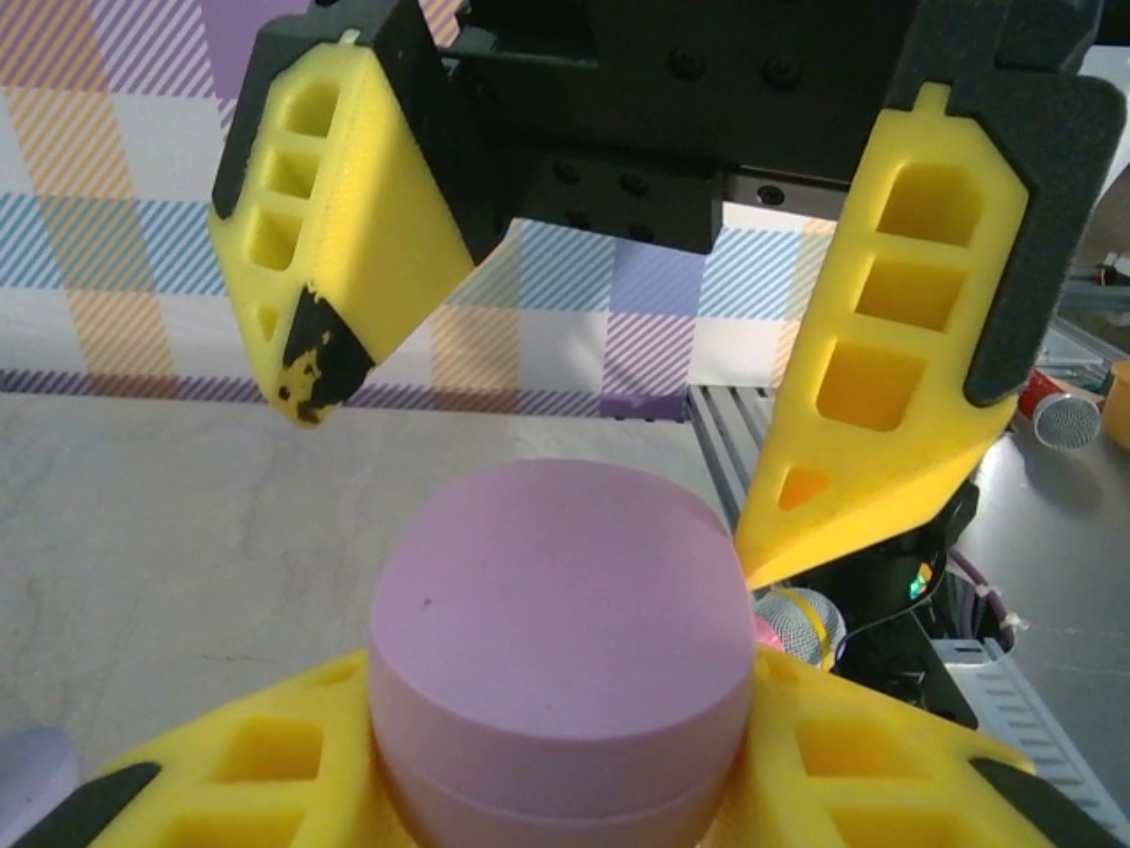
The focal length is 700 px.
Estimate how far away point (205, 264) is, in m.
0.65
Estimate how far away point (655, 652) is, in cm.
6.2
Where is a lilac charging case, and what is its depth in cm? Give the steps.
Location: (562, 622)
Edges: (371, 654), (753, 654)
Apparent size = 753 - 371 = 382 px
Physical size: about 3.6 cm
Distance from the camera = focal length * physical size / apparent size = 700 * 3.6 / 382 = 6.6 cm
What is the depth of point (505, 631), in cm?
6.4
